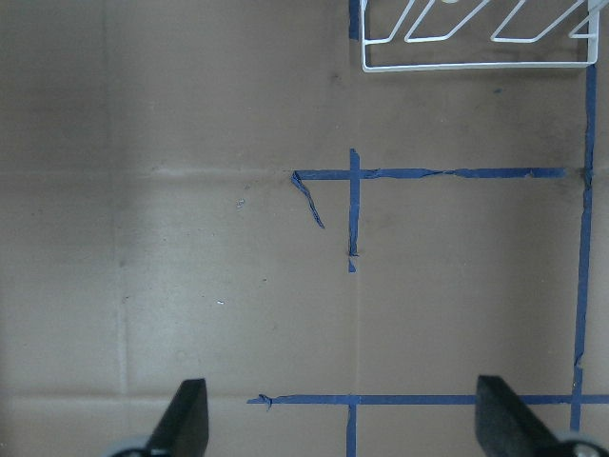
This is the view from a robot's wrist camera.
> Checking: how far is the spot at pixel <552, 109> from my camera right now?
0.445 m.
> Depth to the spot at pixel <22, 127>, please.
0.459 m.
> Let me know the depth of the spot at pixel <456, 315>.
0.466 m.
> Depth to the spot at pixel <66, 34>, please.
0.449 m.
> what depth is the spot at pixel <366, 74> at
0.447 m.
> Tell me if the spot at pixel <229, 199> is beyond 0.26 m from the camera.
Yep.
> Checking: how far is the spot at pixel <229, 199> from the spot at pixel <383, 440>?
0.307 m.
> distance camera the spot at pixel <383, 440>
0.479 m.
